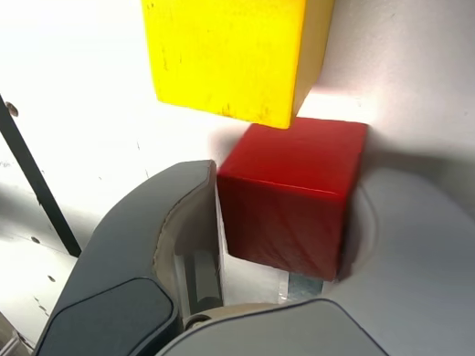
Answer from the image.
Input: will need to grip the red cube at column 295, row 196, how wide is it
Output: 38 millimeters.
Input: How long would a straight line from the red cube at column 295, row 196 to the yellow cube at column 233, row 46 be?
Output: 43 millimeters.
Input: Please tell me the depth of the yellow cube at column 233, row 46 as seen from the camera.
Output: 82 millimeters.
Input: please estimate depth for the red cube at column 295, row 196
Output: 100 millimeters.
